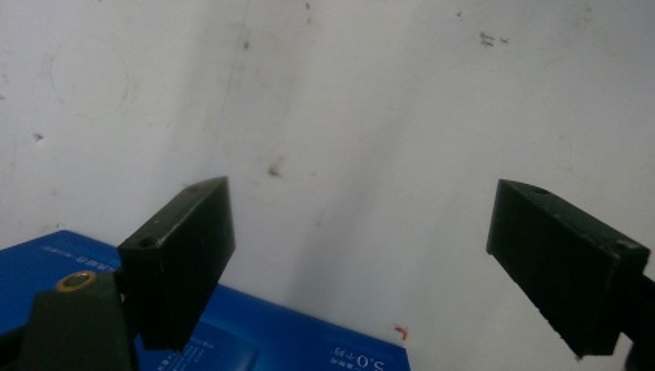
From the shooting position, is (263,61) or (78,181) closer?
(263,61)

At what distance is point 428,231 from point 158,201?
17.4cm

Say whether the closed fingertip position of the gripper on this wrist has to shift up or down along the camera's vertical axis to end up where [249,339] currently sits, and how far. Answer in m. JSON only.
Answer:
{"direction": "down", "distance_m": 0.079}

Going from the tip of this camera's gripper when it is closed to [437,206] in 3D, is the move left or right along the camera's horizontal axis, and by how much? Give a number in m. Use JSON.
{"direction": "right", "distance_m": 0.058}

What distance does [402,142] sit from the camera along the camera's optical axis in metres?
0.200

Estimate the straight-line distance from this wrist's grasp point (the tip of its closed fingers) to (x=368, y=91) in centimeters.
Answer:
10.4

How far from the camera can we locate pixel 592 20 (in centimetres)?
18.2

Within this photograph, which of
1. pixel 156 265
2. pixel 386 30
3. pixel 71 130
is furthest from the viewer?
pixel 71 130

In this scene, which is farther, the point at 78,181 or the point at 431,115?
the point at 78,181

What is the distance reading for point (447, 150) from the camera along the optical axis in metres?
0.199

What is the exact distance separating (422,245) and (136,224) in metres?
0.187

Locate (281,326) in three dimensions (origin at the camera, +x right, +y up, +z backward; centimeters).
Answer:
(-2.8, -8.7, -20.5)

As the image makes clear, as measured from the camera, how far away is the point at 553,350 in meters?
0.219

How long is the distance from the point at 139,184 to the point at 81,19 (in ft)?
0.340

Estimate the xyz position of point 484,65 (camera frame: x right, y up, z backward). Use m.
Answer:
(0.089, 0.068, -0.189)

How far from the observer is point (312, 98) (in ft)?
0.651

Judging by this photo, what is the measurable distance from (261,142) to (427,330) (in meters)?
0.162

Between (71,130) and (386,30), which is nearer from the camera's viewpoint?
(386,30)

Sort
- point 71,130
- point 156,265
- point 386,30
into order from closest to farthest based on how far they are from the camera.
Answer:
1. point 156,265
2. point 386,30
3. point 71,130

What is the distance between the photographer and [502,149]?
0.197 metres

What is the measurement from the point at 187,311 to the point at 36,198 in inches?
8.60

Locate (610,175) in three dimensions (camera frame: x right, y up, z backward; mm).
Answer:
(167, 6, -196)

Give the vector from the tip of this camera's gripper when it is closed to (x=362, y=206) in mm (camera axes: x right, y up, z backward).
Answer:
(12, -5, -95)

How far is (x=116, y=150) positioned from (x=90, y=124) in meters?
0.023

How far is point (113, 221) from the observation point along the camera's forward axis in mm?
221

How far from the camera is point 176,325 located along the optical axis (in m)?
0.073

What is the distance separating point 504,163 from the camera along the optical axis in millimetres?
199
